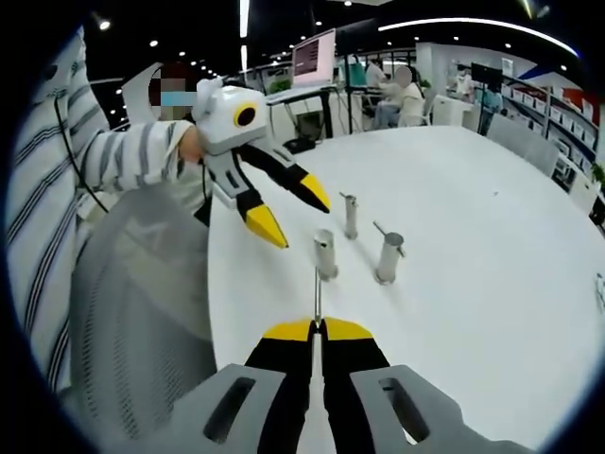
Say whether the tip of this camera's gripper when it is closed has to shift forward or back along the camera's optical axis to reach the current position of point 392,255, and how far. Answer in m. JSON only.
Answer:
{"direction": "forward", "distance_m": 0.057}

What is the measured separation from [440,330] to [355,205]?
17.6 centimetres

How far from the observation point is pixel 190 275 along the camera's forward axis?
0.848ft

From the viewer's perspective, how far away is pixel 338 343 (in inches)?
3.15

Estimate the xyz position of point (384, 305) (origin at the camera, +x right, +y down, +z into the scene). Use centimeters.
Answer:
(7.8, 8.1, 19.7)

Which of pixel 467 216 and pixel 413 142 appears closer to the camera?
pixel 467 216

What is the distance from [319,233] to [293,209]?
15.7 cm

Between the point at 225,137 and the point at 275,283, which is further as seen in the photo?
the point at 275,283

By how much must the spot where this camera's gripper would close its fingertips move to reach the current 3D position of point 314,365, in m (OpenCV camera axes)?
(-0.002, 0.065, 0.034)

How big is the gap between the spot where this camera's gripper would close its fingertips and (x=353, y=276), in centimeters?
11.5

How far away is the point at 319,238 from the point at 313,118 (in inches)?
90.96

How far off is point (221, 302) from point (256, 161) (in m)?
0.18

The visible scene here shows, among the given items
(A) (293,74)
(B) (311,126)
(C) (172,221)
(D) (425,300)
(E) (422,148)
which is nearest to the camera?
(D) (425,300)

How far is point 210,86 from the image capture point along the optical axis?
147 millimetres

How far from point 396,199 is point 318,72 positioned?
630 millimetres

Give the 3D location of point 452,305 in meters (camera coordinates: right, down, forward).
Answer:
(0.159, 0.085, 0.176)

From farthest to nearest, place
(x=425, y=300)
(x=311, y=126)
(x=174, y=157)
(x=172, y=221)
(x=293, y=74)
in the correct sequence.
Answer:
(x=311, y=126)
(x=293, y=74)
(x=172, y=221)
(x=174, y=157)
(x=425, y=300)

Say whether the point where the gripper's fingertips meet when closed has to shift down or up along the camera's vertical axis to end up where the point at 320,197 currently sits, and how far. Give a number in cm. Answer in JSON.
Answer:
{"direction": "up", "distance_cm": 10.0}

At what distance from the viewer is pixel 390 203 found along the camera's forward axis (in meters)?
0.32

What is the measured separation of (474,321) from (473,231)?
15.8 centimetres

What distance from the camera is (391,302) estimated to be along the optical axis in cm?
19.8

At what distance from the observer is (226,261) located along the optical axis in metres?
0.28

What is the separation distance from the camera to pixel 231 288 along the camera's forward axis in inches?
9.45

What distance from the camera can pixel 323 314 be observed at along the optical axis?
20.1cm

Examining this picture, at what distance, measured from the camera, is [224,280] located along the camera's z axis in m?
0.25

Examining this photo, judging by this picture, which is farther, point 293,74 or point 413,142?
point 293,74

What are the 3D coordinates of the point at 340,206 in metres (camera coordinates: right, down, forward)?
(0.048, -0.041, 0.335)
